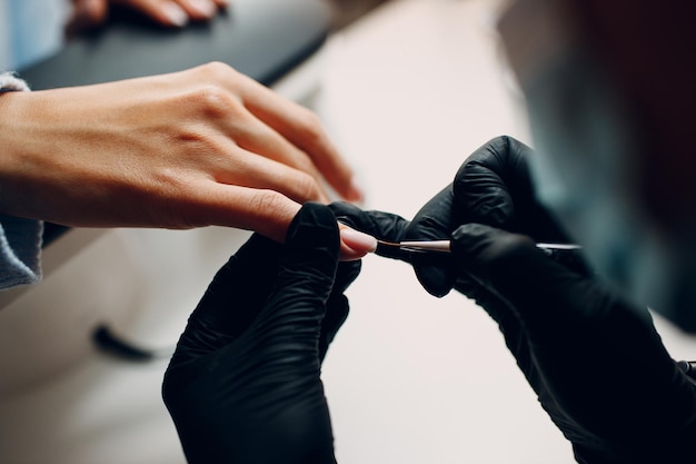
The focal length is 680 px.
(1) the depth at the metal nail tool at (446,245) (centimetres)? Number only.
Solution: 26.1
